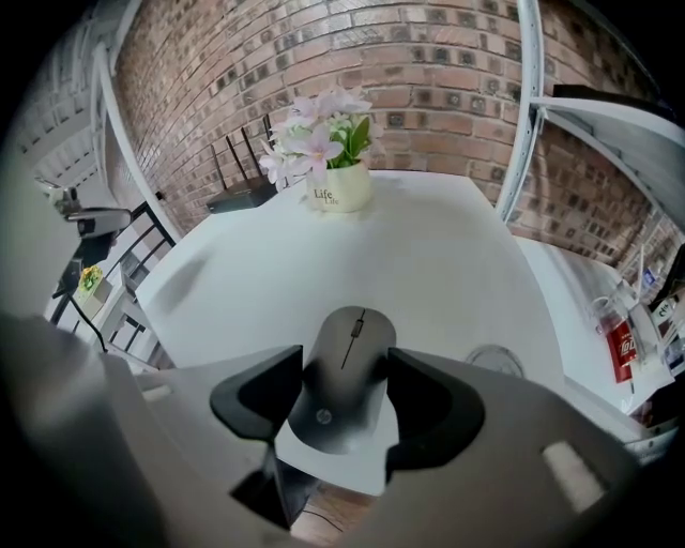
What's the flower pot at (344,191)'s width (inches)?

The flower pot at (344,191): about 3 inches.

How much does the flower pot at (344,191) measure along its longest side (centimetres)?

About 11 centimetres, I think.

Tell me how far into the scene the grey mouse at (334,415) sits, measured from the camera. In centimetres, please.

I'd estimate 7 centimetres.

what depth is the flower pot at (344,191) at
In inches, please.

It's about 10 inches away.

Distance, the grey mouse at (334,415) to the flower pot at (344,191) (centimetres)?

About 28 centimetres, straight-line.

